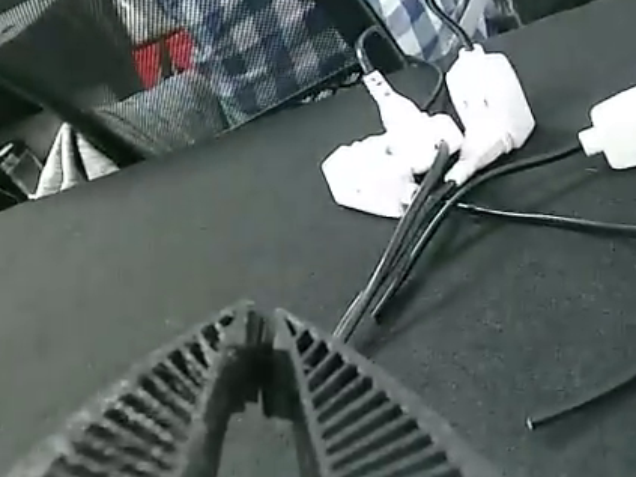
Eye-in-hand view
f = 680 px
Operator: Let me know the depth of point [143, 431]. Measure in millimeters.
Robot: 95 millimeters
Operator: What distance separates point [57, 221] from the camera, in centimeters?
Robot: 53.6 centimeters
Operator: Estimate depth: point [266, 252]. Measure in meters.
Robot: 0.371 meters
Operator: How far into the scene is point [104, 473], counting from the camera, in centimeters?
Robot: 8.9 centimeters
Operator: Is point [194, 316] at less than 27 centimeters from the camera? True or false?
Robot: False
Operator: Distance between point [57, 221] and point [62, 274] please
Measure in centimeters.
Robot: 7.8 centimeters
